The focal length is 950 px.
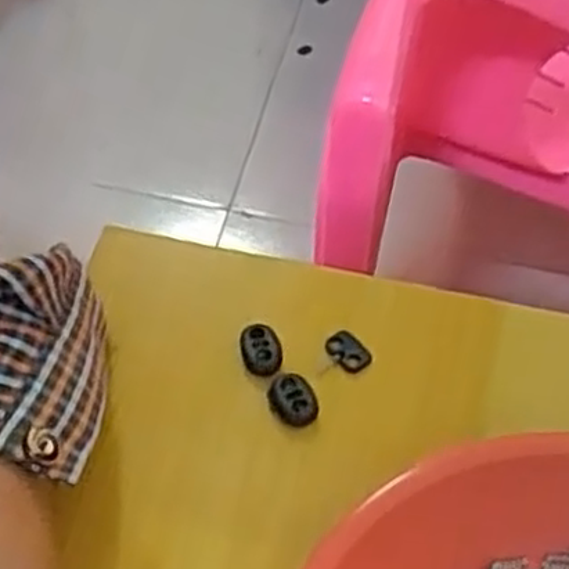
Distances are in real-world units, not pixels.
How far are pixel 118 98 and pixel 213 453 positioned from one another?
1.418 meters

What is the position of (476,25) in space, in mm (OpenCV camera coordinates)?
(107, -142, 559)

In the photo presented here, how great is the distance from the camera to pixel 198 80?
5.178ft

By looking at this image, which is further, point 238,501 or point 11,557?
point 238,501

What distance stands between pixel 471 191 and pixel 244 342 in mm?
636

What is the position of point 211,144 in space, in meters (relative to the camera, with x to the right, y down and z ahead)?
(-0.124, -0.230, 1.662)

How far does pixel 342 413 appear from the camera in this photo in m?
0.350

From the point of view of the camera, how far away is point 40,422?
29.1 centimetres

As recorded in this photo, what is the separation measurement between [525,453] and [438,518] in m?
0.036

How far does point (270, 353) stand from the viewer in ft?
1.173

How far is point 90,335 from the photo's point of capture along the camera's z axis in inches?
13.20

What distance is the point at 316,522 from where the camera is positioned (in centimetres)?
31.9

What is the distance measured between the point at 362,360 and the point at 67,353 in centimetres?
11.0

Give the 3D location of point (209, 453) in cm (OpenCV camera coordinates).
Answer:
(-2.7, 6.0, 33.5)

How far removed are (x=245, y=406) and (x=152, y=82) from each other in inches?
52.83

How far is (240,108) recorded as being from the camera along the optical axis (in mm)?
1570

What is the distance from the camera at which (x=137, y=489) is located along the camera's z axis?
0.320 meters

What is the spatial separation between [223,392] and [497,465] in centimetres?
10.6

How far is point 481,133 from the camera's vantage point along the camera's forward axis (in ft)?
2.115
